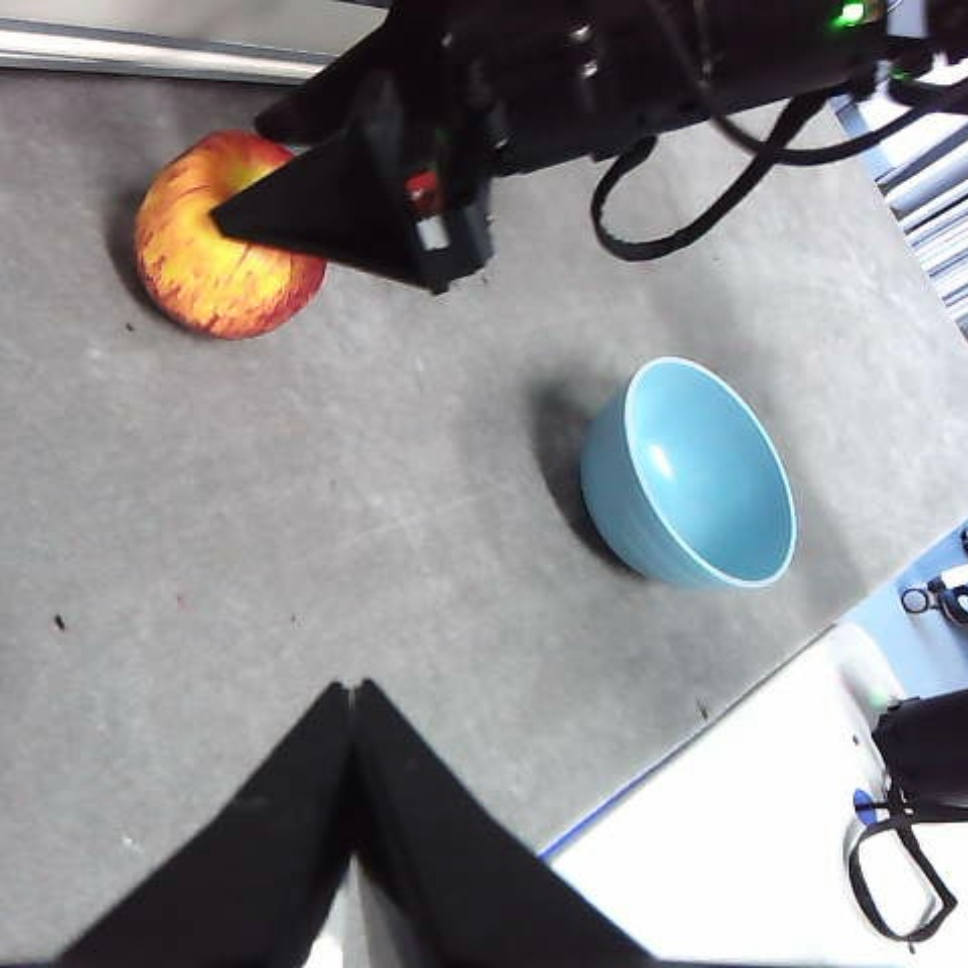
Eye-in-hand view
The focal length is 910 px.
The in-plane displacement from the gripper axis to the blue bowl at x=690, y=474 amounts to 19 centimetres to the right and 10 centimetres down.
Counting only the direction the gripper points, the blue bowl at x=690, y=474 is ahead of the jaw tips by 37 centimetres.
